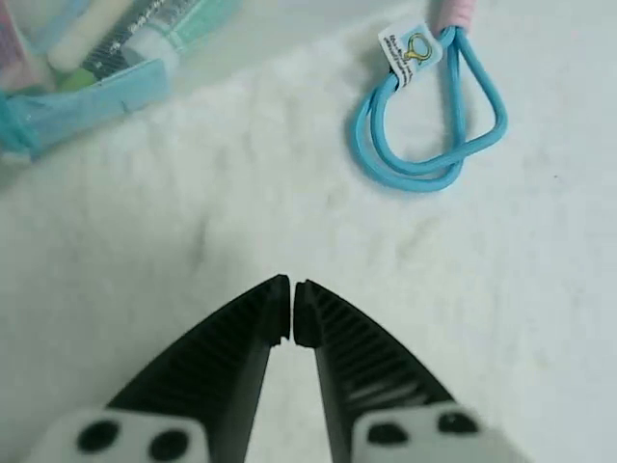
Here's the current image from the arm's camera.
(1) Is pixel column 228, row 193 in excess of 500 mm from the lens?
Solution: No
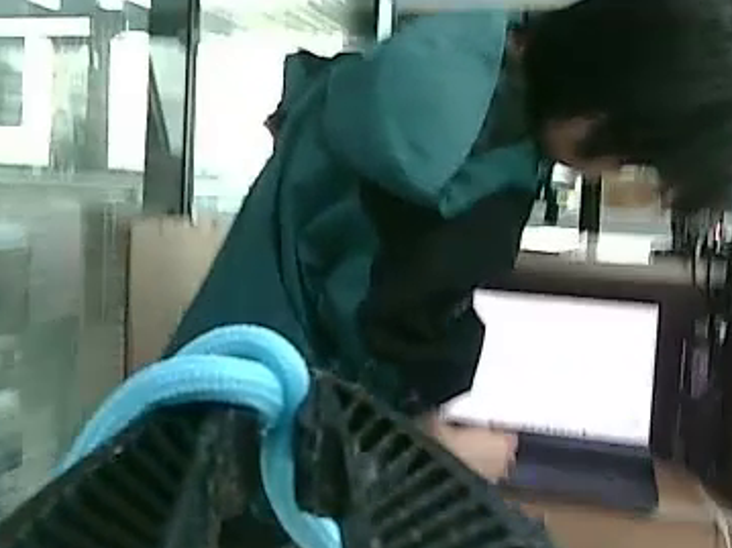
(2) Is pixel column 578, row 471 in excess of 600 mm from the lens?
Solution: Yes
